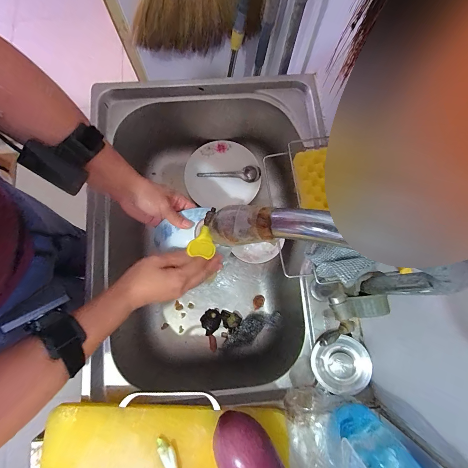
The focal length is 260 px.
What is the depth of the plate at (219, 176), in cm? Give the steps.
Opposite edges: (183, 174), (260, 174)
True size ~ 19.0 cm
Size in the image = 260 - 183 = 77 px
Distance = focal length * true size / size in the image = 260 * 19.0 / 77 = 64.2 cm
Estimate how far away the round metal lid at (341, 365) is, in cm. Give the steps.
Opposite edges: (310, 365), (372, 365)
True size ~ 9.4 cm
Size in the image = 372 - 310 = 62 px
Distance = focal length * true size / size in the image = 260 * 9.4 / 62 = 39.4 cm
